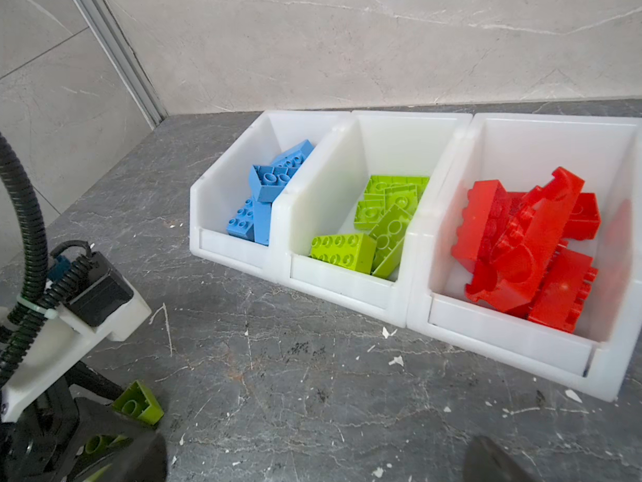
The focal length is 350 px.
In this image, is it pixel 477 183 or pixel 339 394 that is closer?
pixel 339 394

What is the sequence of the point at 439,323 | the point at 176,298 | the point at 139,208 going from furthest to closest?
1. the point at 139,208
2. the point at 176,298
3. the point at 439,323

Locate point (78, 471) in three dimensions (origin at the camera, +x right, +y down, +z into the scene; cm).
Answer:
(-16.7, 14.8, 23.5)

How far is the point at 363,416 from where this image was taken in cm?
24.9

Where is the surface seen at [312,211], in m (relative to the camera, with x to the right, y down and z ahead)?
(-0.009, -0.025, 0.325)

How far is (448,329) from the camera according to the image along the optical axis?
0.237 meters

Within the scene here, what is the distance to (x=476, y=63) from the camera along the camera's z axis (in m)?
0.466

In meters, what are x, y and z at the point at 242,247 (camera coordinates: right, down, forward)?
(-0.077, 0.007, 0.338)

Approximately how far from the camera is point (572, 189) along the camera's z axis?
0.779ft

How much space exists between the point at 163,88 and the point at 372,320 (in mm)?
689

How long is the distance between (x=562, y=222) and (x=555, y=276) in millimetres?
37

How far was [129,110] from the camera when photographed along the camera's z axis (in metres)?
0.753

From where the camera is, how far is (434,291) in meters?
0.261

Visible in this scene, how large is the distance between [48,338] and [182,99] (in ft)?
2.137

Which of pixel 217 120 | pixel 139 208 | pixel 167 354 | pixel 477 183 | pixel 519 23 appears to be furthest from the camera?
pixel 217 120

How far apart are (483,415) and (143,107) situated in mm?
830

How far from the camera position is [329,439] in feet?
0.804

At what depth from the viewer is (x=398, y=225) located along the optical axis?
322 millimetres

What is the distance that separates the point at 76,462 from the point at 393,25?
0.548 metres

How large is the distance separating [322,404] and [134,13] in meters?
0.721

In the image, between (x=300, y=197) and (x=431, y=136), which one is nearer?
(x=300, y=197)

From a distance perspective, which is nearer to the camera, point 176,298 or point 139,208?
point 176,298

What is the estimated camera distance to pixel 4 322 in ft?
0.610
